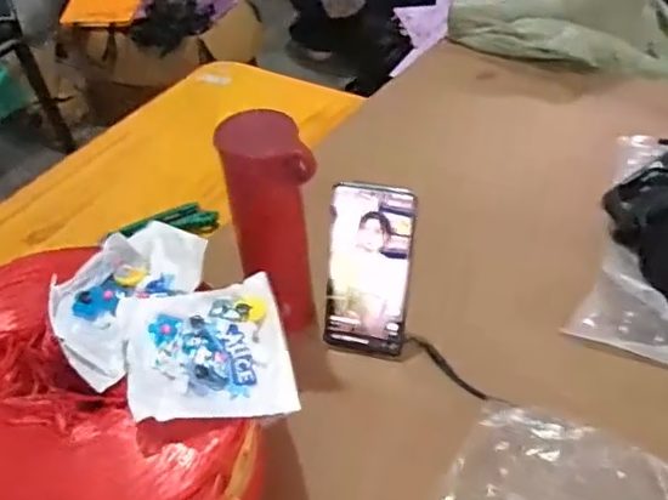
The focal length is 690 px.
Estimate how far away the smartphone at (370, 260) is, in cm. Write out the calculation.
Edge pixels: (378, 185), (361, 353)
Actual span across the line of sight ≈ 15.3 cm
Span in pixels = √((378 − 361)² + (353 − 185)²) = 169 px
Distance = focal length × actual span / span in pixels = 690 × 15.3 / 169 = 62.5 cm
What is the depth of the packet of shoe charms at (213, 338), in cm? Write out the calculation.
Edge pixels: (126, 346), (287, 346)
Actual span across the line of sight ≈ 11.5 cm
Span in pixels = 287 − 126 = 161 px
Distance = focal length × actual span / span in pixels = 690 × 11.5 / 161 = 49.3 cm
